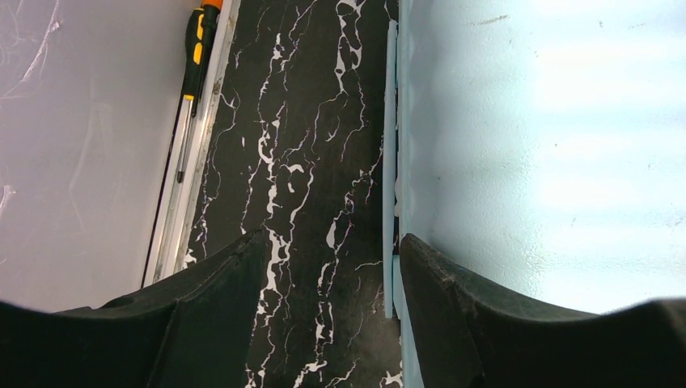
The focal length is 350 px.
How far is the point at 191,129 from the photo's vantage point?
407 mm

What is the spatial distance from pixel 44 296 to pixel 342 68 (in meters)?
0.337

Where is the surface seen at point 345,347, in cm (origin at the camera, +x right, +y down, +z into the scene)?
(0.9, 15.5, 35.9)

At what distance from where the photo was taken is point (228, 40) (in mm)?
369

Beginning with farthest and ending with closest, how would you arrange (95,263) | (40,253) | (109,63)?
(95,263), (109,63), (40,253)

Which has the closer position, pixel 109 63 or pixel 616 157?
pixel 616 157

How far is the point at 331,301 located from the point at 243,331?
251mm

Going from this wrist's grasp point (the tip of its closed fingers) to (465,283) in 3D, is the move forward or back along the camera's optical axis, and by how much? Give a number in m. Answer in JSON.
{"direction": "back", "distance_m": 0.060}

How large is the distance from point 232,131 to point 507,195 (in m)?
0.291

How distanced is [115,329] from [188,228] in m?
0.361

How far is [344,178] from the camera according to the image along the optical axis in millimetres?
353

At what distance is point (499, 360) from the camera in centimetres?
6.0

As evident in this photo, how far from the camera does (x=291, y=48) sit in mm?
355

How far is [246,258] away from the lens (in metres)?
0.120

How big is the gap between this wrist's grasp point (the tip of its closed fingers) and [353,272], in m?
0.215

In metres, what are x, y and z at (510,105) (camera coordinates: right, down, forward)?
(0.075, -0.039, 0.149)

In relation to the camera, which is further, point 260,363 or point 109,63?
point 260,363

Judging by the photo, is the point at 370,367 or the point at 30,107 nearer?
the point at 30,107

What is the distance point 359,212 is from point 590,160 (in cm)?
22.5

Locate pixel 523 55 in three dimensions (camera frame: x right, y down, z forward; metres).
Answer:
(0.081, -0.062, 0.151)

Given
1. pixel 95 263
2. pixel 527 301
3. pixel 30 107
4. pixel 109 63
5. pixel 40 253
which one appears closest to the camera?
pixel 527 301

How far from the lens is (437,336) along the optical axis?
96mm

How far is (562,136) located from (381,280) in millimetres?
239

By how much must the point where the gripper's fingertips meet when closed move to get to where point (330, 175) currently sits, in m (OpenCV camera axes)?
(-0.004, -0.040, 0.205)

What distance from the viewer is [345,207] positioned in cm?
35.4

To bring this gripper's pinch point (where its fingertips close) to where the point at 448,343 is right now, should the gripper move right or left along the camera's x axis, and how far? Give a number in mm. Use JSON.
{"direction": "right", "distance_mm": 30}

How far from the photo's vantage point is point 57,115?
10.40 inches
